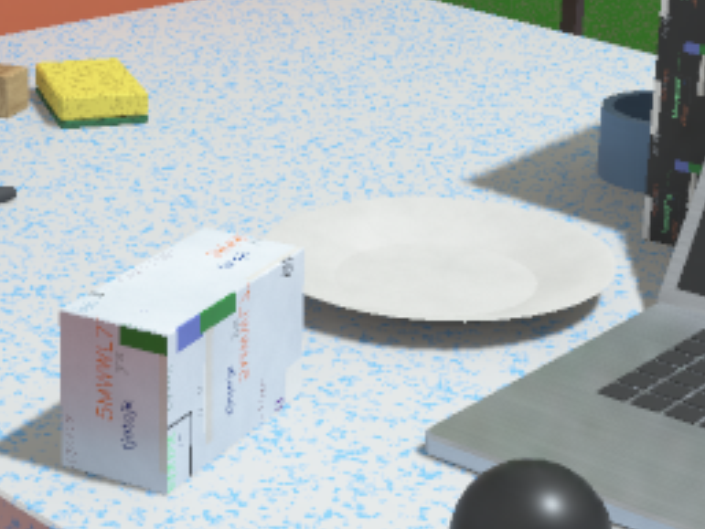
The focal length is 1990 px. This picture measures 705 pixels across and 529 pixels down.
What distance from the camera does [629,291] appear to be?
118.3 centimetres

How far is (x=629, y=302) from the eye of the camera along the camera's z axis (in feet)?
3.827

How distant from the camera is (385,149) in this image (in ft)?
4.691

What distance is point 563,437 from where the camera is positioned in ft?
3.173

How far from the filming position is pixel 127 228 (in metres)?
1.256

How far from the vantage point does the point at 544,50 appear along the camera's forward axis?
170.6 cm

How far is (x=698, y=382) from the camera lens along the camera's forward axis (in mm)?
1031
